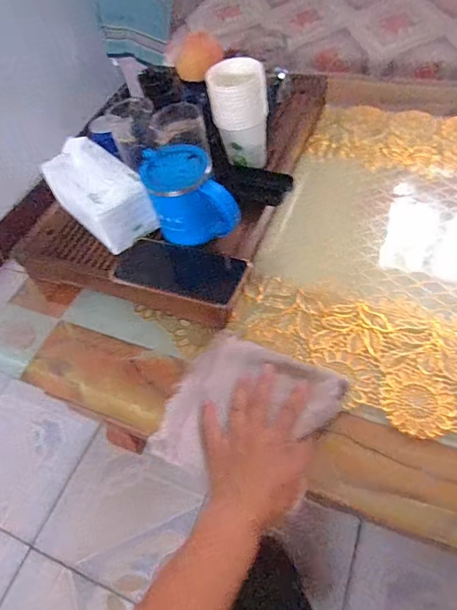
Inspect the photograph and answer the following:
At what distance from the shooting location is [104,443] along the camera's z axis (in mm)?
953

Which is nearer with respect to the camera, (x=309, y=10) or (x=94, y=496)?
(x=94, y=496)

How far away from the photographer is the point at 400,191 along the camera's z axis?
669mm

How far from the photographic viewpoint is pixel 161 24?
130.1 centimetres

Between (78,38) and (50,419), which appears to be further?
(78,38)

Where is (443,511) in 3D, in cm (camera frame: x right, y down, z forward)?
(21.2, 20.3, 42.0)

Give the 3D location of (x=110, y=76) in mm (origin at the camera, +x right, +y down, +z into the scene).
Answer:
(-375, -726, 1357)

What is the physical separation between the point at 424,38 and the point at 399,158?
0.619 metres

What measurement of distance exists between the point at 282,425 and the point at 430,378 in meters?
0.182

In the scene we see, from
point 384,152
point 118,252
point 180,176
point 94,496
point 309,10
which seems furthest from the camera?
point 309,10

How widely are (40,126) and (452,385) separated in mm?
1337

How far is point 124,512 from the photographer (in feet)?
2.890

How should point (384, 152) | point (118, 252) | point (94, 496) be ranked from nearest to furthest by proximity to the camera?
point (118, 252) < point (384, 152) < point (94, 496)

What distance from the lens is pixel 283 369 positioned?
0.487 metres

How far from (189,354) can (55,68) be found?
1.165 m

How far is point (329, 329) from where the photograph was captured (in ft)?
1.750

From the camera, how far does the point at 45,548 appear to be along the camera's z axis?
0.856m

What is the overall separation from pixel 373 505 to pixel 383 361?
15.6 centimetres

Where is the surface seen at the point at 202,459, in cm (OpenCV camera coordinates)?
(-2.8, 16.2, 44.9)

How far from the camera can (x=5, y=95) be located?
1.227 meters

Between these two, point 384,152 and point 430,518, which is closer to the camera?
point 430,518

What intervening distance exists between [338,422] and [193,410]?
0.159 metres

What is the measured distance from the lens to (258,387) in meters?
0.479
